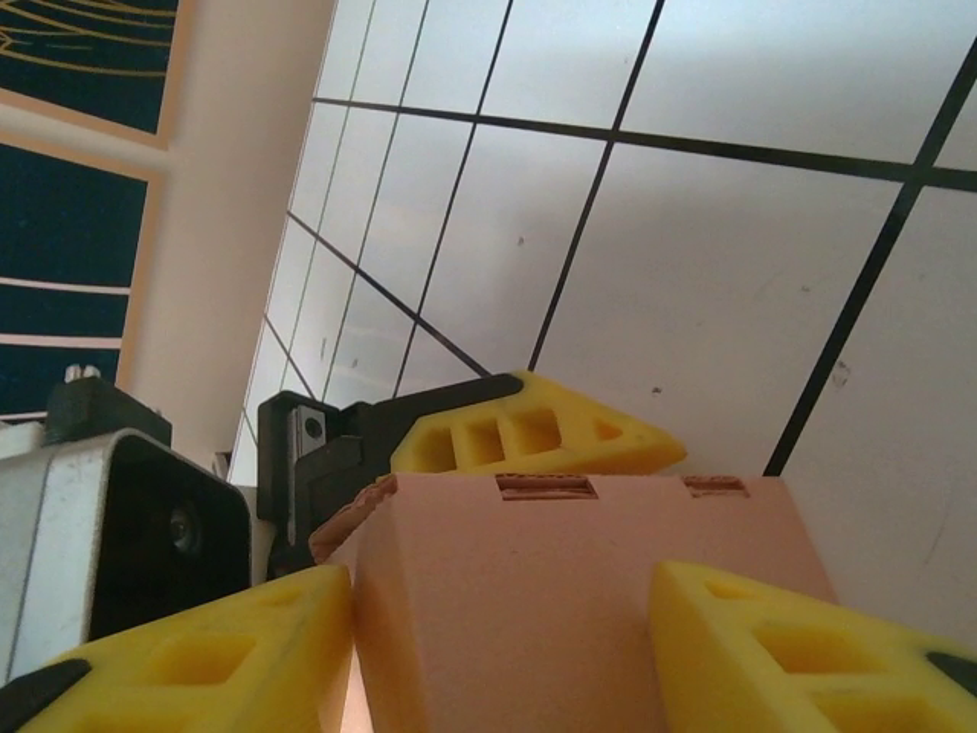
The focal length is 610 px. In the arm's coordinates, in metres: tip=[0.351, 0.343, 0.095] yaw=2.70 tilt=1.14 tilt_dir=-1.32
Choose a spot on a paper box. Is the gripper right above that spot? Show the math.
Paper box: pixel (565, 611)
Spot straight below the gripper: (501, 595)
Error right in the image ≈ 0.007 m
Error up in the image ≈ -0.002 m
Image right, in the arm's axes = (cos(yaw), sin(yaw)) = (cos(2.70), sin(2.70)) = (-0.904, 0.427)
Image up, in the arm's axes = (-sin(yaw), cos(yaw)) = (-0.427, -0.904)
Move = error right * image right + error up * image up = 0.007 * (-0.904, 0.427) + (-0.002) * (-0.427, -0.904) = (-0.005, 0.005) m
Target = tip + move = (0.351, 0.343) + (-0.005, 0.005) = (0.346, 0.348) m
Length of the move = sqrt((-0.005)^2 + 0.005^2) = 0.007 m
Lined up (within 0.02 m)? 0.007 < 0.02, so yes
